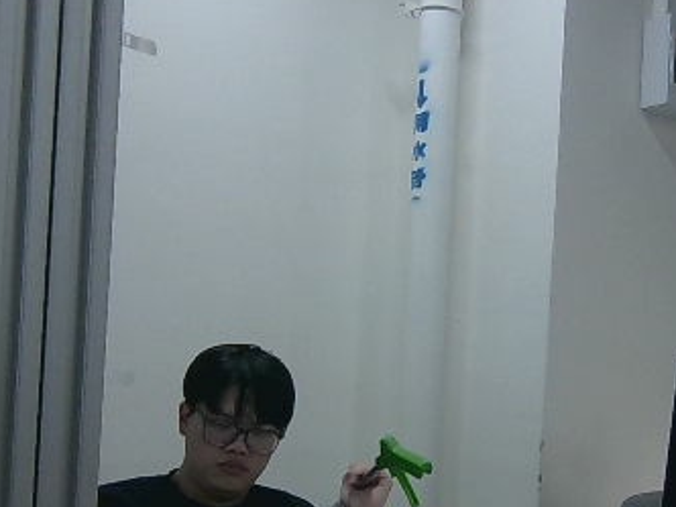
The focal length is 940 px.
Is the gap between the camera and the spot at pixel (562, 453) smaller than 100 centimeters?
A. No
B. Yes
A
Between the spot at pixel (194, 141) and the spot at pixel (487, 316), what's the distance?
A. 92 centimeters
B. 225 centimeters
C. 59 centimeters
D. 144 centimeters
A
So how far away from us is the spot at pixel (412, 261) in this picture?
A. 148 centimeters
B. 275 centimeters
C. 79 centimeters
B
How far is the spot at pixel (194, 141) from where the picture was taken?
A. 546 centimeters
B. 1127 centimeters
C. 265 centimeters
C
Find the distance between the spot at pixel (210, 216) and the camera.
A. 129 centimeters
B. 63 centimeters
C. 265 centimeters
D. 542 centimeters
C
